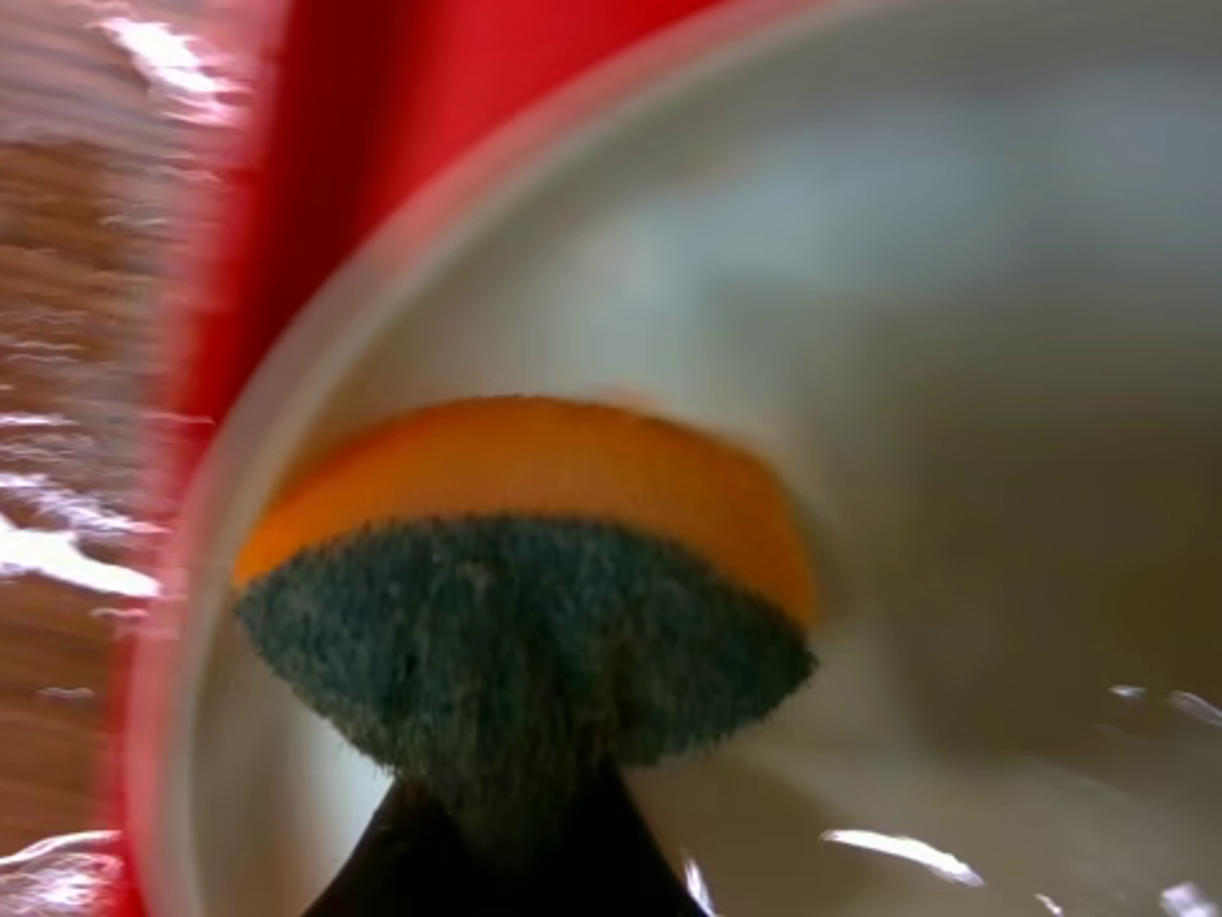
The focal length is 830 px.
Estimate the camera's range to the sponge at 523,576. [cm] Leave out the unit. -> 8.7
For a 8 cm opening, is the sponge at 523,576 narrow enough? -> yes
